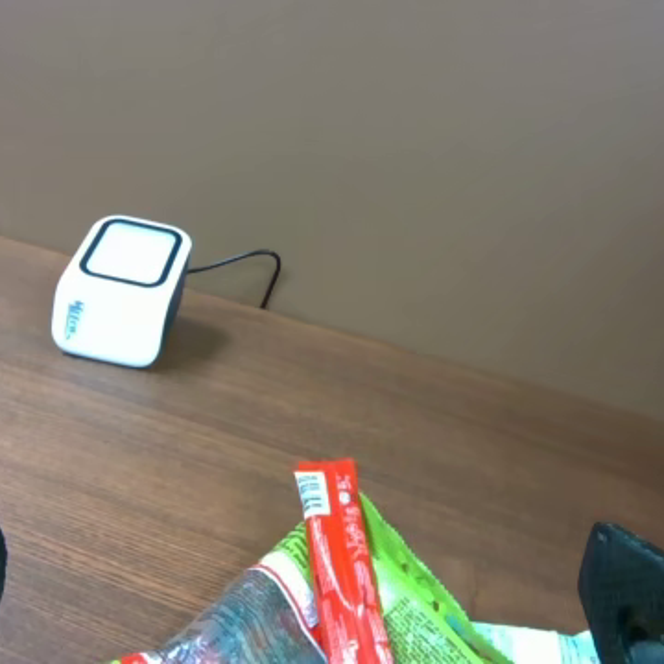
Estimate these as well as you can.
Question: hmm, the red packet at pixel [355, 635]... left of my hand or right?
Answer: right

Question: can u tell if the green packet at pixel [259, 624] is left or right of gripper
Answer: left

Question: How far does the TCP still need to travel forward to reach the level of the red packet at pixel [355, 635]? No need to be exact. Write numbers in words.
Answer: four inches

